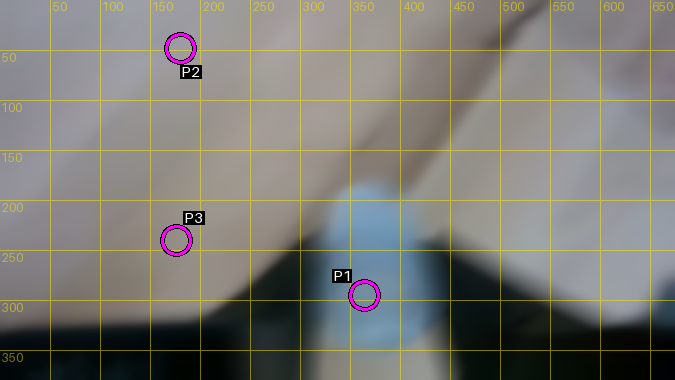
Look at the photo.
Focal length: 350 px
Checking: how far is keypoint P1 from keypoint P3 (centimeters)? Roughly 18.9 centimetres.
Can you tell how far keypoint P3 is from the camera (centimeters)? Roughly 23.7 centimetres.
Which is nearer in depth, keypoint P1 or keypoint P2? Keypoint P1.
